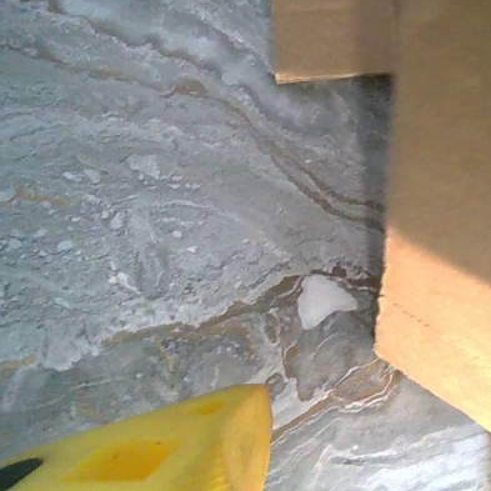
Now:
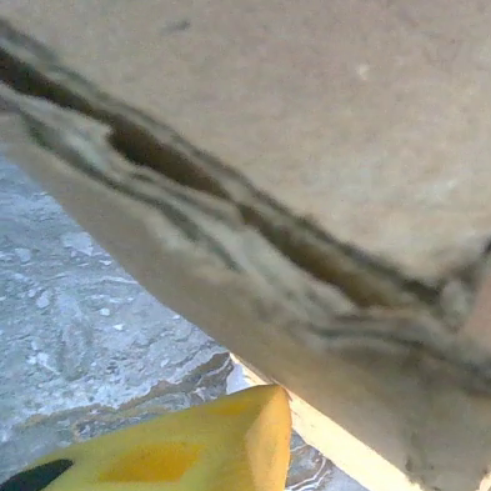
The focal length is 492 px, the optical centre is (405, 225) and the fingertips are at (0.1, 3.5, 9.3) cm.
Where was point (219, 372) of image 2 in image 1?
[289, 294]
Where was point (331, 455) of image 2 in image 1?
[404, 367]
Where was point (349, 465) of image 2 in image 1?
[419, 379]
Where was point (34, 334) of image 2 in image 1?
[112, 254]
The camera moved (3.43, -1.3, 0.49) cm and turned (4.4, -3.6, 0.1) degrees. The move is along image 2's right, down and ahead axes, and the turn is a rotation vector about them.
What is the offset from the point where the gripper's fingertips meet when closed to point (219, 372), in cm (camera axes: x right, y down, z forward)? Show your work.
In image 1: (289, 294)
Lens distortion: small
With the camera's turn undone = (289, 294) rotated by (-4.4, 3.6, -0.1) degrees = (320, 332)
Shift in x = 320 - 219 = 101 px
Pixels from centre = 320 - 405 = -85 px
Depth = (focal length * move right - pixels from centre * move ahead) / shift = (492 * 3.43 - (-85) * 0.49) / 101 = (1687.56 - (-41.65)) / 101 = 1729.21 / 101 = 17.1 cm
Right of the camera = (x - centre x) * depth / focal length = (219 - 405) * 17.1 / 492 = -6.5 cm
Down from the camera = (y - centre y) * depth / focal length = (372 - 225) * 17.1 / 492 = 5.1 cm
Offset = (right, down, depth) - fingertips = (-6.5, 5.1, 17.1) - (0.1, 3.5, 9.3) = (-6.6, 1.6, 7.8) cm
Between the fingers? no
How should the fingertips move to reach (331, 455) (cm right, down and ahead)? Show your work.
In image 1: (404, 367)
Lens distortion: small
With the camera's turn undone = (404, 367) rotated by (-4.4, 3.6, -0.1) degrees = (436, 409)
Shift in x = 436 - 331 = 105 px
Pixels from centre = 436 - 405 = 31 px
Depth = (focal length * move right - pixels from centre * move ahead) / shift = (492 * 3.43 - 31 * 0.49) / 105 = (1687.56 - 15.19) / 105 = 1672.37 / 105 = 15.9 cm
Right of the camera = (x - centre x) * depth / focal length = (331 - 405) * 15.9 / 492 = -2.4 cm
Down from the camera = (y - centre y) * depth / focal length = (455 - 225) * 15.9 / 492 = 7.4 cm
Offset = (right, down, depth) - fingertips = (-2.4, 7.4, 15.9) - (0.1, 3.5, 9.3) = (-2.5, 3.9, 6.6) cm
Between the fingers? no
